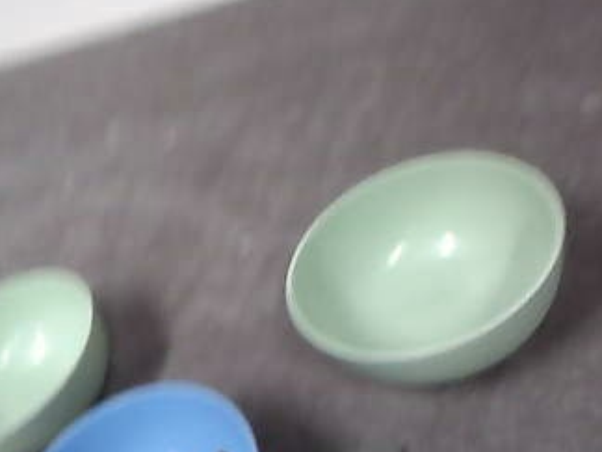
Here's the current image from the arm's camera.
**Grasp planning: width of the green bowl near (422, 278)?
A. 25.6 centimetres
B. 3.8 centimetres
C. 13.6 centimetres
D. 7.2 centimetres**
C.

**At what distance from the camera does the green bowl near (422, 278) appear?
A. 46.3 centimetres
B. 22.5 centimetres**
A.

